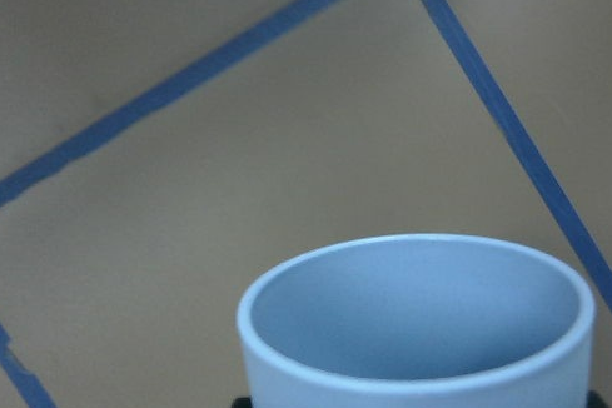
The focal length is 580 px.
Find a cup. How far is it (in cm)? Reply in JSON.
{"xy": [419, 362], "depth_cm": 18.6}
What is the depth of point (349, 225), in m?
0.261
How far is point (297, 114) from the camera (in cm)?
25.9
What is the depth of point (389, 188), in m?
0.262
